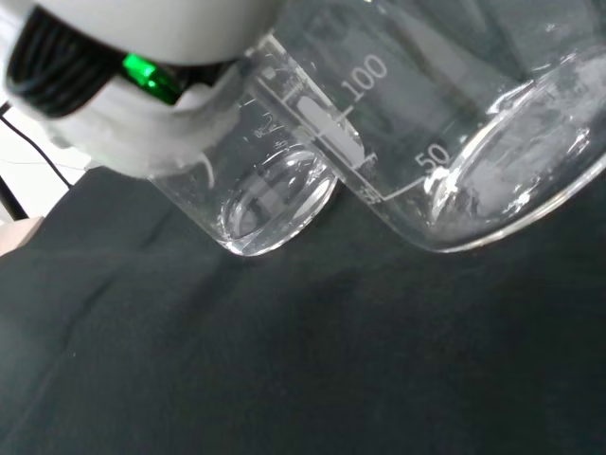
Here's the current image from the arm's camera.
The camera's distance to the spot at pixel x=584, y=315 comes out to 130 mm.
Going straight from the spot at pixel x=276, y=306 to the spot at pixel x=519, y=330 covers 90 mm.
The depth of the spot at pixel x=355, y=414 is 150 mm.
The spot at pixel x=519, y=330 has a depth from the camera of 137 mm.
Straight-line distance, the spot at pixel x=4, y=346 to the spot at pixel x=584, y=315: 331 mm.
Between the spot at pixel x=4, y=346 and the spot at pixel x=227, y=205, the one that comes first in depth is the spot at pixel x=227, y=205.
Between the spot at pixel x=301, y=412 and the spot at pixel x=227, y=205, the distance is 97 mm.
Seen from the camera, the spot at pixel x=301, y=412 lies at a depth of 162 mm.
